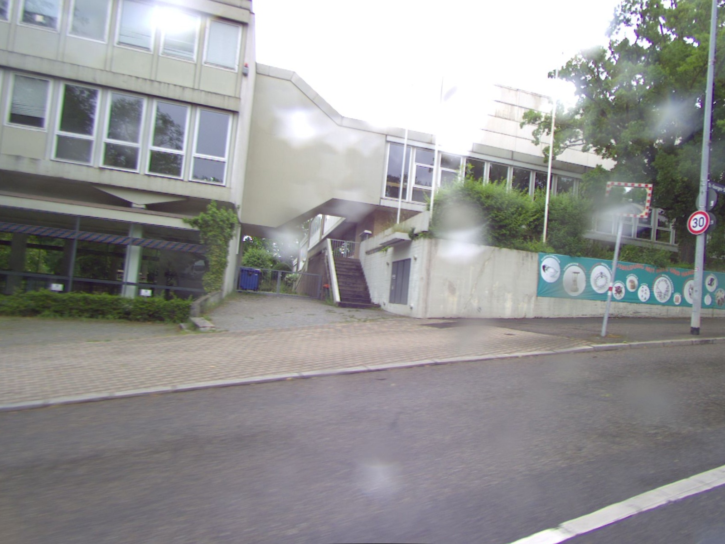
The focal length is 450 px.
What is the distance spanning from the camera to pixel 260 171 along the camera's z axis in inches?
883

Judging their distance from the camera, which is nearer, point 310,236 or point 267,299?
point 267,299

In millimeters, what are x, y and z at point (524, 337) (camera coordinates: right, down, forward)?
(3545, 1366, 9577)

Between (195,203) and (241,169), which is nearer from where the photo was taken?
(195,203)

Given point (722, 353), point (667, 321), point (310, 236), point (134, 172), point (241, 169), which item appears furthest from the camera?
point (310, 236)

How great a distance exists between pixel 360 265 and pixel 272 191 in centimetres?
568

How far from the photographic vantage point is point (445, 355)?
750cm

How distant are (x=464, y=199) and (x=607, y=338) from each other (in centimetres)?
640

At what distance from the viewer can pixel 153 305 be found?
15.8 m

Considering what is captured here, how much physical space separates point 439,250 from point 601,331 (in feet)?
17.7

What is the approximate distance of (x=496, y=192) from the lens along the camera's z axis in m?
14.6

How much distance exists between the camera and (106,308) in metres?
15.5

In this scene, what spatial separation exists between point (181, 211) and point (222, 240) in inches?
68.6

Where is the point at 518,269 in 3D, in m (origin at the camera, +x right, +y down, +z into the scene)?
(5.22, -0.09, 14.74)

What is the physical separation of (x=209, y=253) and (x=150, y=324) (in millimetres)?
4583

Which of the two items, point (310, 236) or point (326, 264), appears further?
point (310, 236)

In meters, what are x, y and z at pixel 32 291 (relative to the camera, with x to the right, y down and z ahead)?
(-10.70, 0.61, 14.98)

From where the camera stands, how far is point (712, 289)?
17.6 meters

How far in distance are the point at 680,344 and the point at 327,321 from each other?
26.9ft

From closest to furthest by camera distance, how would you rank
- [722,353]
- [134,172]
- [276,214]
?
[722,353] → [134,172] → [276,214]

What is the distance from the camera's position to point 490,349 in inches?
322

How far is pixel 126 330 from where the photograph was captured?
34.5 ft

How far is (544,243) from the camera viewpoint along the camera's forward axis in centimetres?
1548
